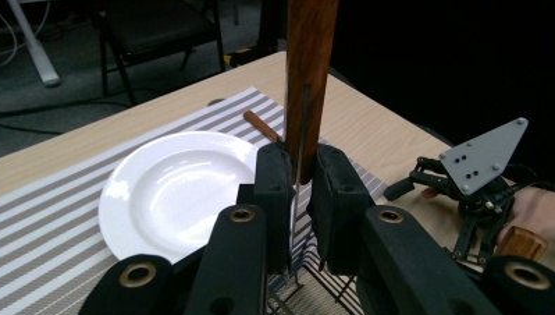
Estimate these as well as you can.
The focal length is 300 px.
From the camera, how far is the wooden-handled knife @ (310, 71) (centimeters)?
8.0
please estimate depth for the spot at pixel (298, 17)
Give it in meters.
0.072
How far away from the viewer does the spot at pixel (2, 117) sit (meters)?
1.302
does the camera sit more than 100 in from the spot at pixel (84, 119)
no
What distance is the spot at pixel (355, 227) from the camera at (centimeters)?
7.9
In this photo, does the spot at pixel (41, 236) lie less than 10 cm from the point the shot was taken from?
no
